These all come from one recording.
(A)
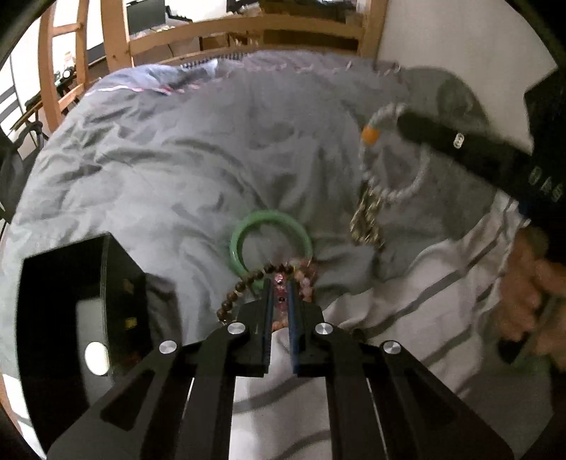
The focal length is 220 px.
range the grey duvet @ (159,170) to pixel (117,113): 19.6 centimeters.
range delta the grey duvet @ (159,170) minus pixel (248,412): 12.3 centimeters.
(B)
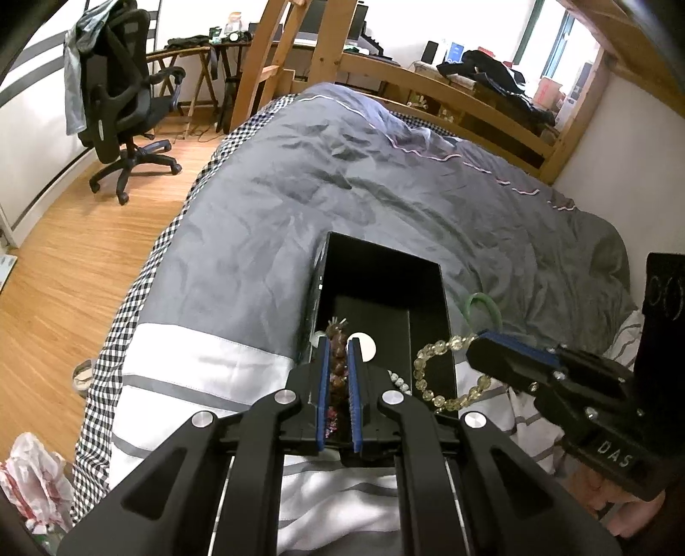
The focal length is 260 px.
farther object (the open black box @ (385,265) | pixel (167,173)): Pixel (167,173).
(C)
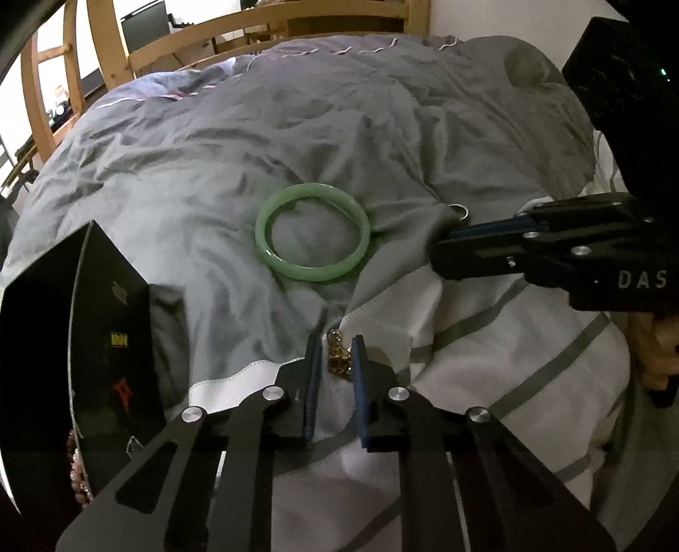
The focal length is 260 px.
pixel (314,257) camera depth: 15.7 centimeters.
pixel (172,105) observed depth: 29.5 centimeters.
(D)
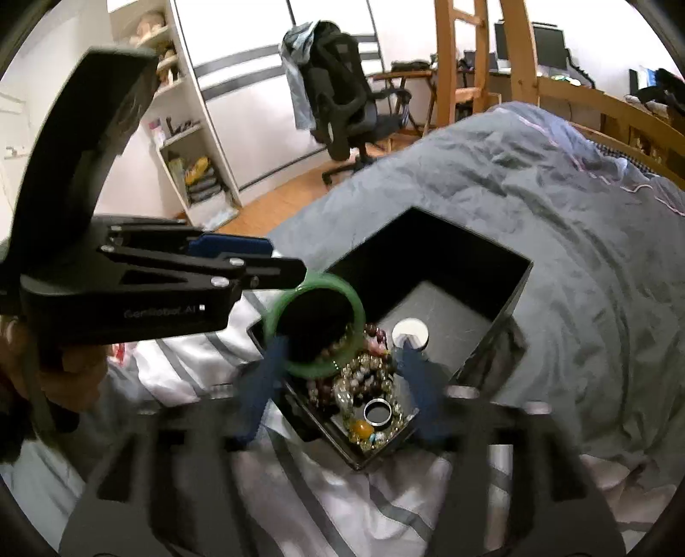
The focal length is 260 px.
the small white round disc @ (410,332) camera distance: 21.0 centimeters.
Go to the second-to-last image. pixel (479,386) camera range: 10.8 centimeters.
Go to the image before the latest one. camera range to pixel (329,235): 16.6 centimeters.
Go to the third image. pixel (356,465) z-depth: 8.4 centimeters.
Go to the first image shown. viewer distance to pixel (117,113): 25.8 centimeters.
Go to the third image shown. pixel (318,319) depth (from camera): 13.3 centimeters.
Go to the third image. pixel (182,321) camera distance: 13.2 centimeters.
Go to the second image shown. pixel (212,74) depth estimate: 113.9 centimeters.
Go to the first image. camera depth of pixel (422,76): 42.0 centimeters.
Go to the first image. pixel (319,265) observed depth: 19.2 centimeters.
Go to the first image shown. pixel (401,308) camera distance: 16.5 centimeters.
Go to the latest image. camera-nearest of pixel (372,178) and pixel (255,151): Pixel (372,178).
